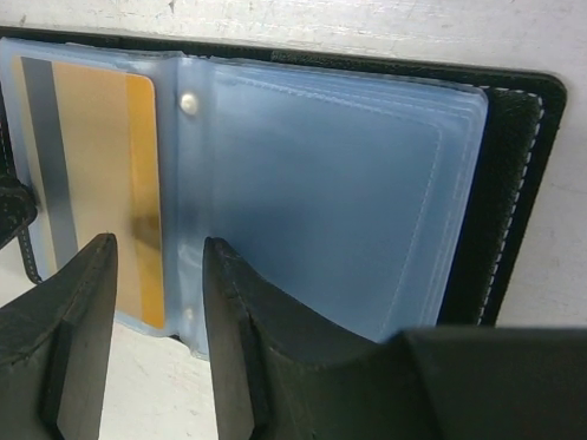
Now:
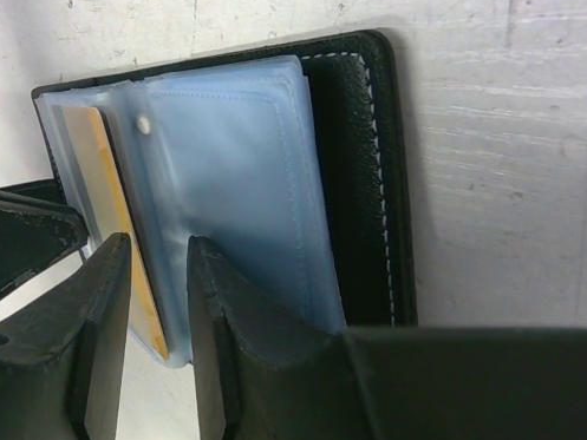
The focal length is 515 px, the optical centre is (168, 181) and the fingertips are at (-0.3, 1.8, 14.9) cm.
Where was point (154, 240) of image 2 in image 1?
[170, 227]
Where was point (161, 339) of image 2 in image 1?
[157, 311]
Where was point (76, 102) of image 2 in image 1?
[93, 63]
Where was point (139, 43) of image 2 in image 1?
out of view
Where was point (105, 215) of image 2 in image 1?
[95, 195]
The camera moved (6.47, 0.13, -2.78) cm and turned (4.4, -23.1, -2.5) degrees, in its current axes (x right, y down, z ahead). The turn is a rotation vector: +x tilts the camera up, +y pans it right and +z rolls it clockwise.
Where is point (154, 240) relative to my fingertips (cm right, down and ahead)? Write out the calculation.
Same point in image 1: (170, 227)
Lens distortion: small
With the camera's turn undone = (170, 227) rotated by (-4.4, 23.1, 2.5) degrees = (388, 279)
Parallax in x = 388 - 154 = 234 px
Pixels from centre = 388 - 168 = 220 px
Depth = (focal length * move right - pixels from centre * move ahead) / parallax = (515 * 6.47 - 220 * (-2.78)) / 234 = (3332.05 - (-611.6)) / 234 = 3943.65 / 234 = 16.9 cm
Right of the camera = (x - centre x) * depth / focal length = (154 - 168) * 16.9 / 515 = -0.5 cm
Down from the camera = (y - centre y) * depth / focal length = (240 - 181) * 16.9 / 515 = 1.9 cm
Offset = (right, down, depth) - fingertips = (-0.5, 1.9, 16.9) - (-0.3, 1.8, 14.9) = (-0.2, 0.1, 2.0) cm
Would the fingertips close on that exact spot? maybe
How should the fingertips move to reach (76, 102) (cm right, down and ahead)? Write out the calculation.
Same point in image 1: (93, 63)
Lens distortion: small
With the camera's turn undone = (93, 63) rotated by (-4.4, 23.1, 2.5) degrees = (308, 103)
Parallax in x = 308 - 76 = 232 px
Pixels from centre = 308 - 168 = 140 px
Depth = (focal length * move right - pixels from centre * move ahead) / parallax = (515 * 6.47 - 140 * (-2.78)) / 232 = (3332.05 - (-389.2)) / 232 = 3721.25 / 232 = 16.0 cm
Right of the camera = (x - centre x) * depth / focal length = (76 - 168) * 16.0 / 515 = -2.9 cm
Down from the camera = (y - centre y) * depth / focal length = (102 - 181) * 16.0 / 515 = -2.5 cm
Offset = (right, down, depth) - fingertips = (-2.9, -2.5, 16.0) - (-0.3, 1.8, 14.9) = (-2.6, -4.3, 1.1) cm
Would the fingertips close on that exact spot? no
